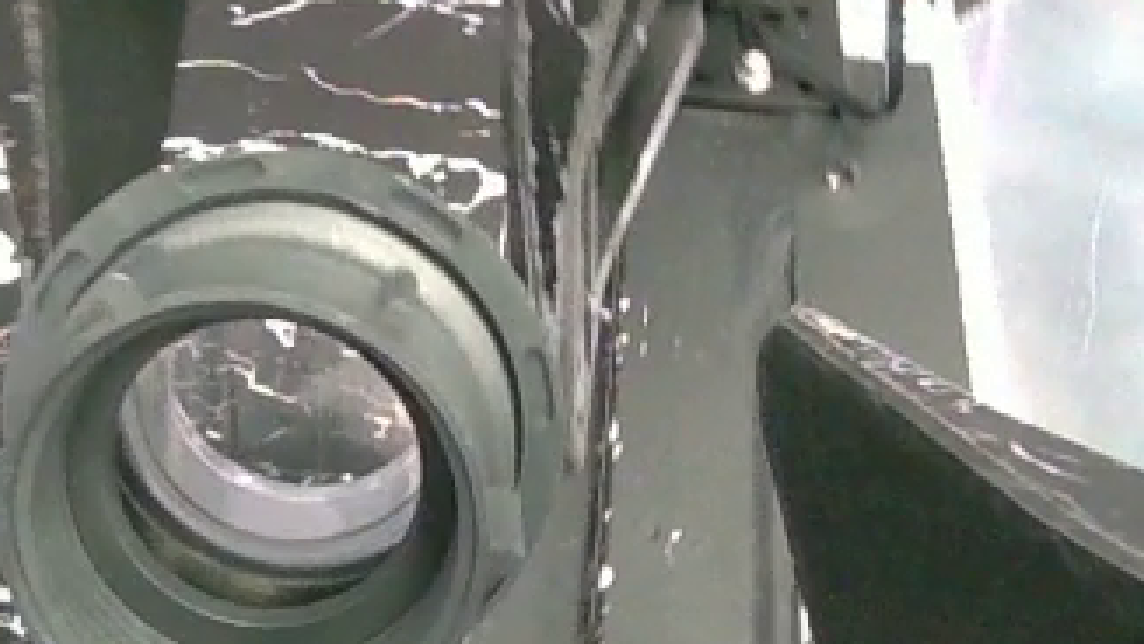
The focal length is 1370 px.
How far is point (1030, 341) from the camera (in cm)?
46.5
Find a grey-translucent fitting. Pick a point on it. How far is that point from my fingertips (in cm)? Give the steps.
Where the fingertips would meet: pixel (361, 340), depth ≈ 14.9 cm
Grey-translucent fitting: pixel (201, 642), depth ≈ 16.7 cm
Forward = object depth - fingertip depth = 16.7 - 14.9 = 1.8 cm
Right of the fingertips ≈ -2.0 cm
Down from the fingertips ≈ 3.9 cm
Straight-line distance = sqrt(forward^2 + right^2 + down^2) = sqrt(1.8^2 + (-2.0)^2 + 3.9^2) = 4.7 cm
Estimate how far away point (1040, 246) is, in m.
0.49
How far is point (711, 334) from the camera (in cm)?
47.0
